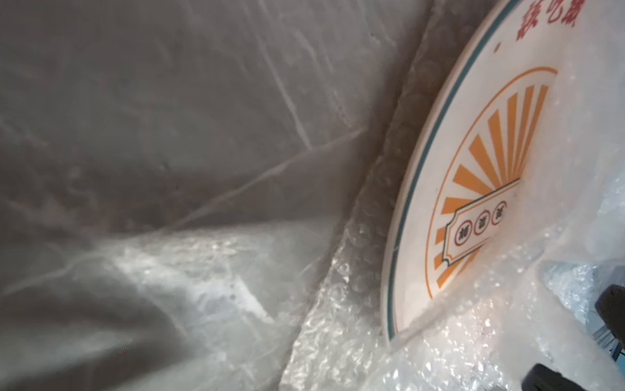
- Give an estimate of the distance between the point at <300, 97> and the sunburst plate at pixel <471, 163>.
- 0.077 meters
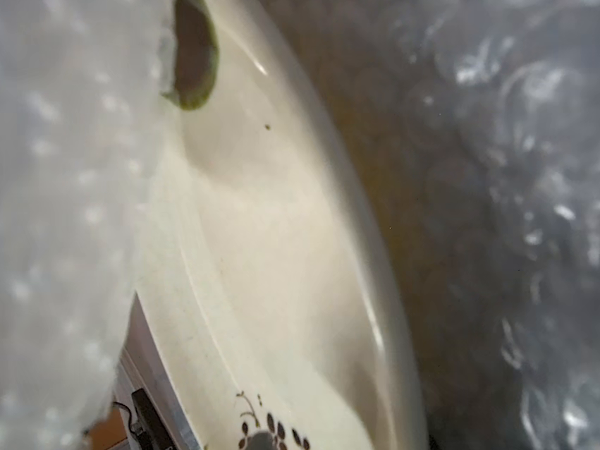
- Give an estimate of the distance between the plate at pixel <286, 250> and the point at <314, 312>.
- 0.014 meters
